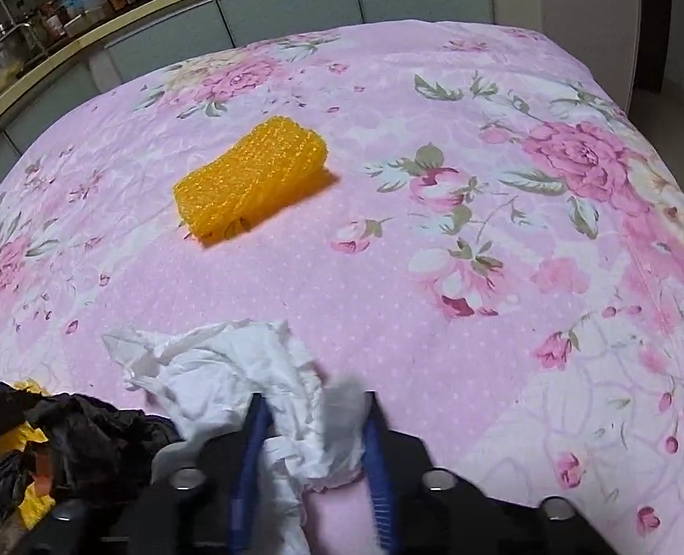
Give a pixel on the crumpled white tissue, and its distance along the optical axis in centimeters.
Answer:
(227, 364), 11.9 centimeters

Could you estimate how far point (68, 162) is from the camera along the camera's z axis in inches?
12.60

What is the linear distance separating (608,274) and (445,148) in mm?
108

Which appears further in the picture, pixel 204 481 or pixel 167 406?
pixel 167 406

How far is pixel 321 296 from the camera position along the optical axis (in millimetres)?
157

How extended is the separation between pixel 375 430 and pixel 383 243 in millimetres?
89

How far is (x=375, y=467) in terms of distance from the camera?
0.088 metres

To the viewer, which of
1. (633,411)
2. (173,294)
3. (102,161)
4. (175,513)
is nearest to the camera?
(175,513)

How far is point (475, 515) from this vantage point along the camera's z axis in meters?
0.064

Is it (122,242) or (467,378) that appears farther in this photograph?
(122,242)

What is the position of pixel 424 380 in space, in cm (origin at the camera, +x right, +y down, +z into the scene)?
(2.7, 3.4, 12.6)

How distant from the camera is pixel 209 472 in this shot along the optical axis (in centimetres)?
7.7

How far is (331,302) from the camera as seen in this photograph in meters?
0.154

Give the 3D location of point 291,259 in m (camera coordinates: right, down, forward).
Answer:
(-0.022, -0.008, 0.173)

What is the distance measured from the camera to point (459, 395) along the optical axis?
0.119 metres

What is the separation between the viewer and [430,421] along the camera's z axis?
0.116 meters

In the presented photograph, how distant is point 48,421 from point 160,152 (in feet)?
0.825

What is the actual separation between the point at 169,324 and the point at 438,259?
11.9 centimetres
